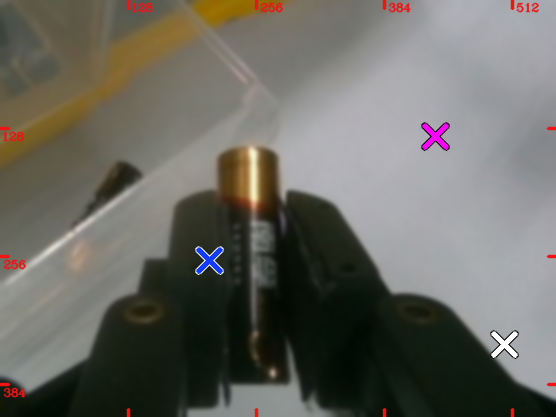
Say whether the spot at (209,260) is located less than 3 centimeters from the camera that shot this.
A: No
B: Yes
A
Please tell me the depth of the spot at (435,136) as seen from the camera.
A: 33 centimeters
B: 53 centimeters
A
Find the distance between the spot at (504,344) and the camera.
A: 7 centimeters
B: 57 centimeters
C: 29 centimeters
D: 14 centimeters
C
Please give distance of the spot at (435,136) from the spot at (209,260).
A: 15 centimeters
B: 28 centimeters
B
